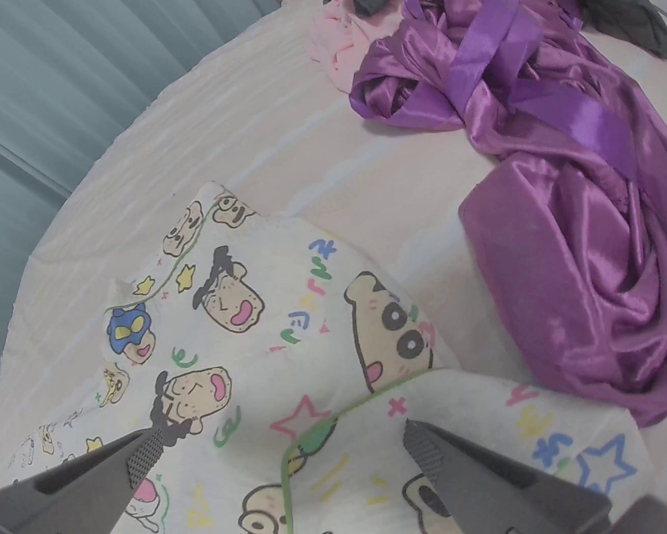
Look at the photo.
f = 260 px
**Question:** Tell me the distance from the viewpoint to the spot at pixel (214,501).
a. 4cm
b. 8cm
**Answer:** b

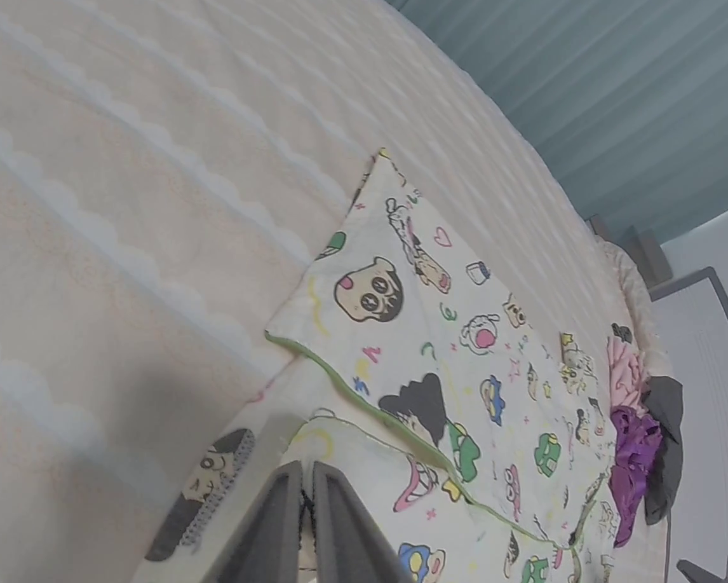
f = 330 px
**Question:** Tell me the distance from the viewpoint to the spot at pixel (413,182).
a. 65cm
b. 35cm
**Answer:** b

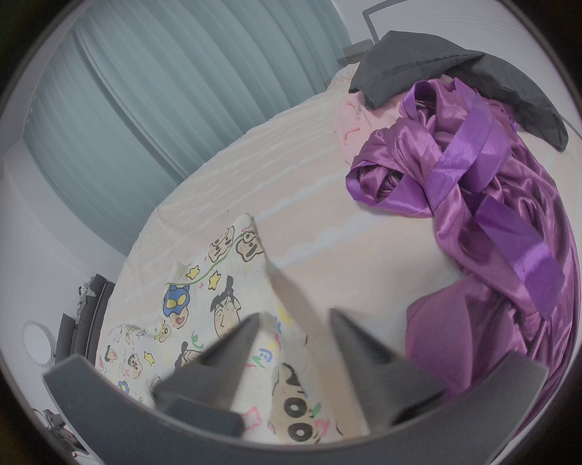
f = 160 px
**Question:** Tell me the distance from the viewpoint to the spot at pixel (394,129).
a. 5cm
b. 19cm
c. 9cm
**Answer:** c

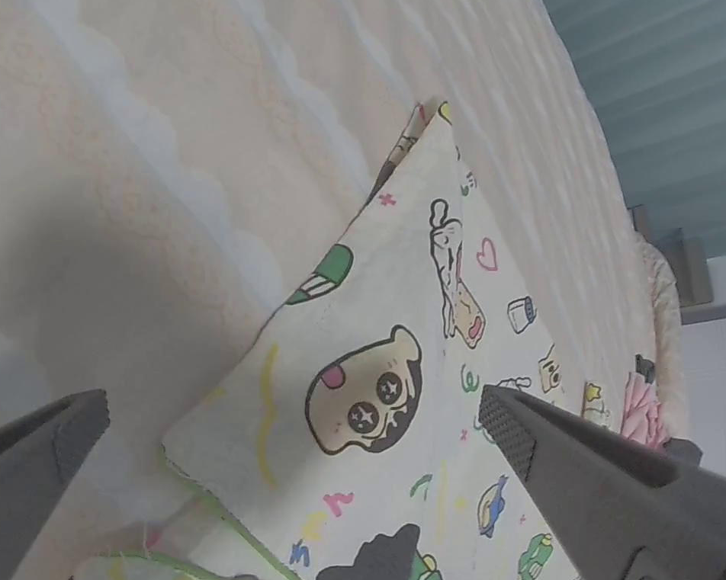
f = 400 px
**Question:** Tell me the distance from the viewpoint to the spot at pixel (599,103).
a. 121cm
b. 254cm
c. 58cm
**Answer:** a

